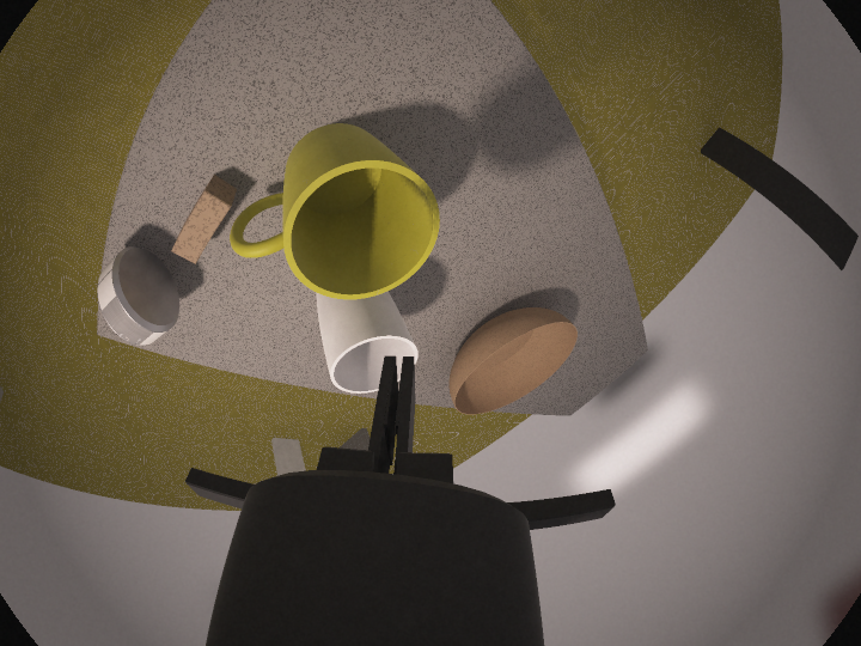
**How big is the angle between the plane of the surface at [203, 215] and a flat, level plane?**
roughly 0 degrees

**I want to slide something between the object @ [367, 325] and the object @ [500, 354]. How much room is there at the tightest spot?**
roughly 5.7 in

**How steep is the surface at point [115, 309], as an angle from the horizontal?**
roughly 27 degrees

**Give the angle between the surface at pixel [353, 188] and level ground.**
roughly 0 degrees

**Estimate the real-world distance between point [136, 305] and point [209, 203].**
roughly 3.9 in

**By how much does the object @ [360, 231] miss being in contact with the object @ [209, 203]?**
roughly 0.4 in

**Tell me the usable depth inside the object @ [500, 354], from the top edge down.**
roughly 2.8 in

